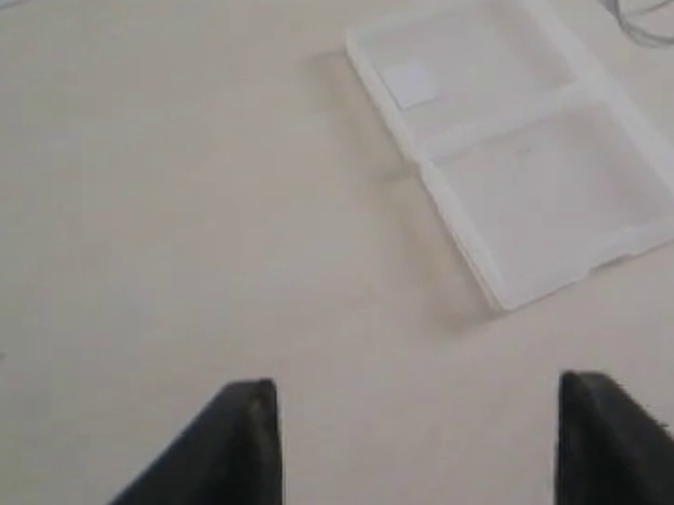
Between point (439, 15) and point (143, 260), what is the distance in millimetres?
221

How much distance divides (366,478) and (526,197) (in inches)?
6.23

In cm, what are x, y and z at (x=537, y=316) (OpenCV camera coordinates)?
(8.9, 2.9, 40.4)

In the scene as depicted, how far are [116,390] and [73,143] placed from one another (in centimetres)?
15.1

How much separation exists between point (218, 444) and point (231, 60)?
1.447ft

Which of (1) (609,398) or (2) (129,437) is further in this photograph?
(2) (129,437)

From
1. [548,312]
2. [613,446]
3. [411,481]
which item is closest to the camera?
[613,446]

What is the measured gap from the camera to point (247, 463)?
10.1 cm

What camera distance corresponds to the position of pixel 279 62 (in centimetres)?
51.3

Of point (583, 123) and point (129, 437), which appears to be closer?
point (129, 437)

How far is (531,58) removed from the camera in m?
0.496

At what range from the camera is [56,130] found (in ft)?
1.635

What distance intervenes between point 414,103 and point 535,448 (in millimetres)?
200

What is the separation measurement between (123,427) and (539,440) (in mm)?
172

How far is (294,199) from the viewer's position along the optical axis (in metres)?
0.456

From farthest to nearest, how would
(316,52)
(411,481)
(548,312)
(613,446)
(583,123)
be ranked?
1. (316,52)
2. (583,123)
3. (548,312)
4. (411,481)
5. (613,446)

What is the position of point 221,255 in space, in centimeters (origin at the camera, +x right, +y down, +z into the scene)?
(-5.4, 0.1, 44.1)

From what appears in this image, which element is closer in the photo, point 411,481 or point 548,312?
point 411,481

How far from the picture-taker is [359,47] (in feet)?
1.682

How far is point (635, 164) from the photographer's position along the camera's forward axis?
0.446 meters

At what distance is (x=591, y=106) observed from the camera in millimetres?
471

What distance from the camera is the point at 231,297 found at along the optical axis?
0.427 m

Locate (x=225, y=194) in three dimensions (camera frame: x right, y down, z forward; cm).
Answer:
(-5.6, -2.9, 46.2)
